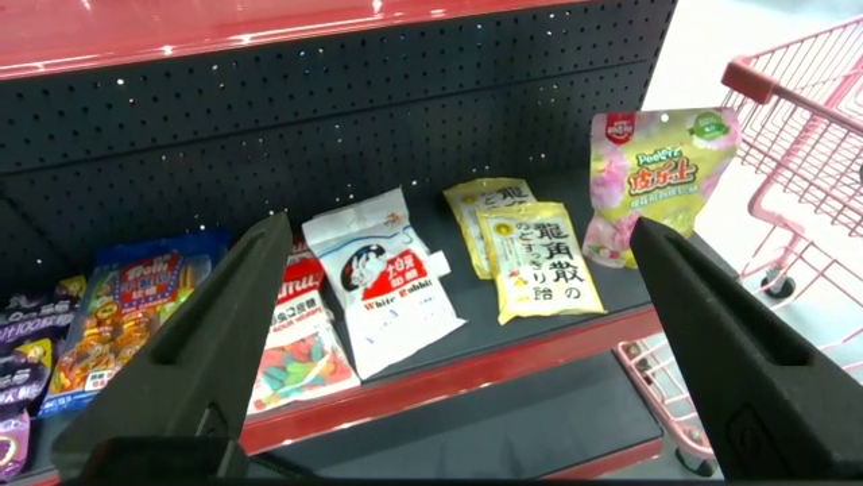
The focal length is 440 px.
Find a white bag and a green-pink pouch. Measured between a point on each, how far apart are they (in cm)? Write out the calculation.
White bag: pixel (384, 277), depth ≈ 54.5 cm
Green-pink pouch: pixel (661, 182), depth ≈ 52.8 cm
Offset across the image ≈ 35.4 cm
Depth offset = 54.5 - 52.8 = 1.7 cm
Straight-line distance = √(offset across the image² + depth offset²) = √(35.4² + 1.7²) = 35.4 cm
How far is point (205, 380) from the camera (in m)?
0.08
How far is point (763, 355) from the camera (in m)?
0.08
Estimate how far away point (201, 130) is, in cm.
54.3
